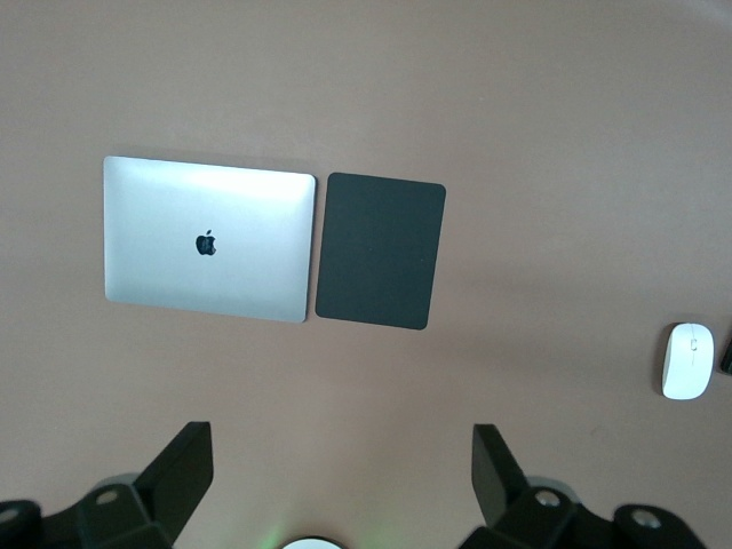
I need the length of the silver laptop @ (212, 239). Report lengths in centimeters. Number only.
30.4

will need to grip the silver laptop @ (212, 239), how wide is it
Report lengths in centimeters. Number only.
21.0

camera to the mouse @ (690, 351) distance pls
Report lengths in centimeters. Number only.
60.5

